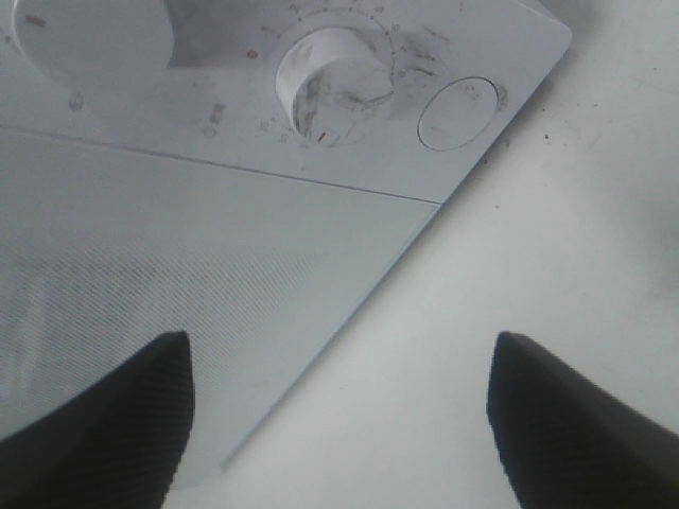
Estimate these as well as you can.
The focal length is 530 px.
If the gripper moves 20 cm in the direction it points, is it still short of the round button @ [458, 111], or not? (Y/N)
N.
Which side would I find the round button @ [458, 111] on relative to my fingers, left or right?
right
